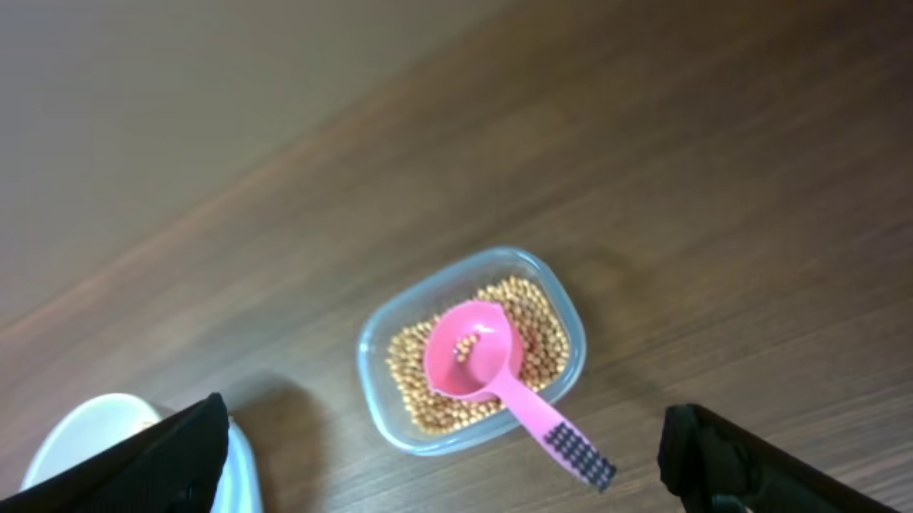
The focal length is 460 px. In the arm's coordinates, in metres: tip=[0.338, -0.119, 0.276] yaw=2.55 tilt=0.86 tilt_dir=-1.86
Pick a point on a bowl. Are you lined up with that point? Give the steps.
Bowl: pixel (448, 287)
Spot straight below the gripper: (562, 437)
Gap right in the picture ≈ -0.082 m
Gap up in the picture ≈ 0.108 m
Picture right, in the arm's axes = (cos(yaw), sin(yaw)) = (cos(2.55), sin(2.55)) = (-0.830, 0.558)
Picture up, in the arm's axes = (-sin(yaw), cos(yaw)) = (-0.558, -0.830)
Move = gap right · picture right + gap up · picture up = -0.082 · (-0.830, 0.558) + 0.108 · (-0.558, -0.830) = (0.008, -0.135) m
Goal = tip + move = (0.338, -0.119) + (0.008, -0.135) = (0.346, -0.254) m
Distance to move = √(0.008² + (-0.135)²) = 0.135 m
Lined up (within 0.02 m)? 0.135 ≥ 0.02, so no
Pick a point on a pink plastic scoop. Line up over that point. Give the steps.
Pink plastic scoop: pixel (451, 371)
Spot straight below the gripper: (562, 437)
Gap right in the picture ≈ -0.088 m
Gap up in the picture ≈ 0.048 m
Picture right, in the arm's axes = (cos(yaw), sin(yaw)) = (cos(2.55), sin(2.55)) = (-0.830, 0.558)
Picture up, in the arm's axes = (-sin(yaw), cos(yaw)) = (-0.558, -0.830)
Move = gap right · picture right + gap up · picture up = -0.088 · (-0.830, 0.558) + 0.048 · (-0.558, -0.830) = (0.046, -0.089) m
Goal = tip + move = (0.338, -0.119) + (0.046, -0.089) = (0.384, -0.208) m
Distance to move = √(0.046² + (-0.089)²) = 0.100 m
Already lined up (within 0.02 m)? 0.100 ≥ 0.02, so no
